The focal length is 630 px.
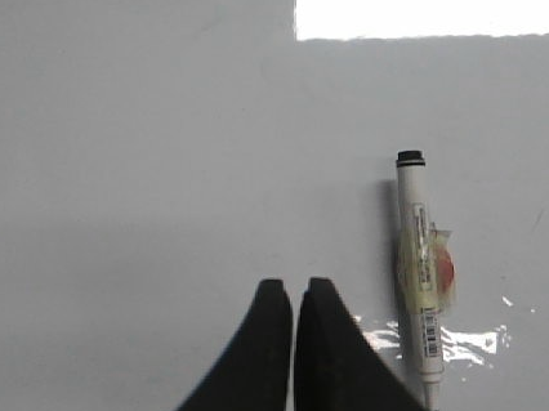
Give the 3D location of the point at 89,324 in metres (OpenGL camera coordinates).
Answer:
(-0.096, -0.061, -0.343)

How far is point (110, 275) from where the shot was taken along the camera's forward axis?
34.6 cm

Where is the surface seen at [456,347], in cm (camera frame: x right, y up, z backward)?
(9.7, -7.4, -34.3)

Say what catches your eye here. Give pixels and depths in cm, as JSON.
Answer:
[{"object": "marker", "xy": [423, 267], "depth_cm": 32.4}]

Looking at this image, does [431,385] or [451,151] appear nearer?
[431,385]

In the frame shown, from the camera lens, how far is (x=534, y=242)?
35.1cm

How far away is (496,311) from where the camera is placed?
346mm

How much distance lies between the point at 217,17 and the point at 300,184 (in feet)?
0.36

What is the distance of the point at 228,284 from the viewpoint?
346 mm

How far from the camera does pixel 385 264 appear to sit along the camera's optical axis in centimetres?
34.9

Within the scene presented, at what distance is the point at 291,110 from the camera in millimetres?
360

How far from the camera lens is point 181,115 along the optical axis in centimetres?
35.9

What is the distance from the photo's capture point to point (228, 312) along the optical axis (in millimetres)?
344

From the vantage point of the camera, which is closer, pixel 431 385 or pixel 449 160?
pixel 431 385

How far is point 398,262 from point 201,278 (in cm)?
10.5

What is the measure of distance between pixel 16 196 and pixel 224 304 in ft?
0.42

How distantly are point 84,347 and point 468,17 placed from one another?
0.28 meters

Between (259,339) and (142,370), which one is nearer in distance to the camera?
(259,339)
